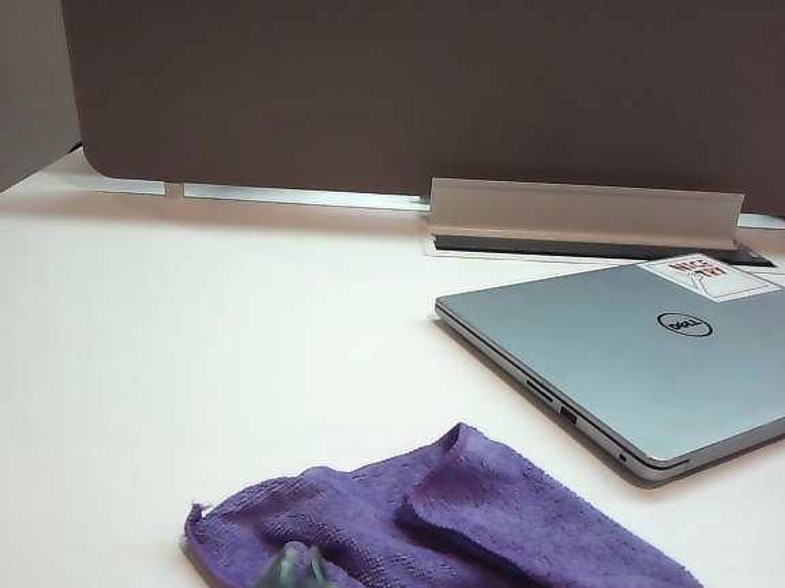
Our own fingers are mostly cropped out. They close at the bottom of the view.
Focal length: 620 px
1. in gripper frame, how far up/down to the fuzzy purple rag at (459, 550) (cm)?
Move 15.5 cm down.
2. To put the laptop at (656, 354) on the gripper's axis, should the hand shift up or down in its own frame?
You'd move down.
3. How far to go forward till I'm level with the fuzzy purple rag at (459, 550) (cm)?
14.2 cm more.
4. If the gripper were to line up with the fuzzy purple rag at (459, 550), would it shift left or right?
Easy: right.
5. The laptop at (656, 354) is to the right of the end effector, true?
yep
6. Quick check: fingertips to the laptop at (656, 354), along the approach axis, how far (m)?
0.319 m forward.
